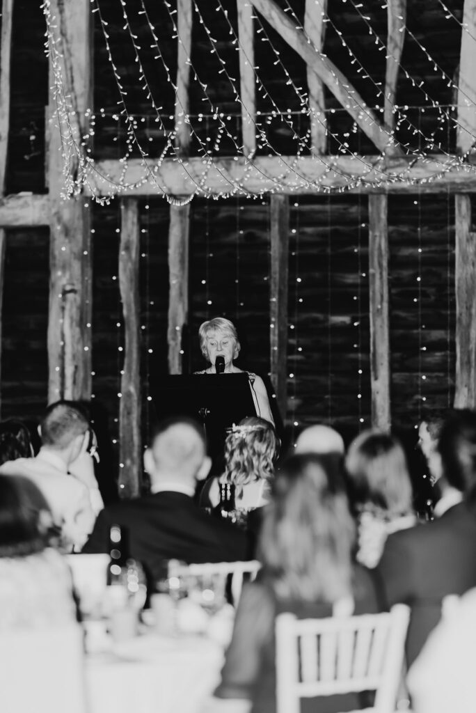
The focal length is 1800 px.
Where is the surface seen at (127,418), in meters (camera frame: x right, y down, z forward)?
(-0.84, 0.47, 13.70)

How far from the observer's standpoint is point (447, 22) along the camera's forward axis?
1349 centimetres

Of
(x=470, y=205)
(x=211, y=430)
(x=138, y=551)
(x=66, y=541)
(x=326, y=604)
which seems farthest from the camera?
(x=470, y=205)

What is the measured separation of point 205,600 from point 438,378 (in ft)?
28.2

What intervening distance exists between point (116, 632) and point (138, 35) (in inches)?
384

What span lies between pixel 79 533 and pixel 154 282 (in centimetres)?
679

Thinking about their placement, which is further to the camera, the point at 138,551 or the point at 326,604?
the point at 138,551

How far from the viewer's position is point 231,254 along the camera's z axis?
13.9 meters

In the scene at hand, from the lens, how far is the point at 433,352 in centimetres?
1363

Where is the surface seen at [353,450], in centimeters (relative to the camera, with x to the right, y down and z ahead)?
(35, 29, 547)

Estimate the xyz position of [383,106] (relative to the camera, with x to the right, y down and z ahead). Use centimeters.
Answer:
(110, -189, 1361)

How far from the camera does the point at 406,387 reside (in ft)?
44.8

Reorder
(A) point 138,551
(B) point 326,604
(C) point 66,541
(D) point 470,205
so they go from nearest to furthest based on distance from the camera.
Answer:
(B) point 326,604
(A) point 138,551
(C) point 66,541
(D) point 470,205

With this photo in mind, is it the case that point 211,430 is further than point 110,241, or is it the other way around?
point 110,241

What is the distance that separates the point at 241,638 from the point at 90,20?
35.2 ft

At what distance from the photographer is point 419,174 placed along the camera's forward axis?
13.2 meters

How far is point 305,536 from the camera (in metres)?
3.80

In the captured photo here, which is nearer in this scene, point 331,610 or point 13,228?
point 331,610

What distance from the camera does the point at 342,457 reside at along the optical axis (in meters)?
7.31

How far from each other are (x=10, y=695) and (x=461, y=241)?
9.92 metres

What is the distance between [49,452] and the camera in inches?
291

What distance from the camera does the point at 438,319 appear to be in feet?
44.8

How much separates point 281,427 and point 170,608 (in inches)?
328
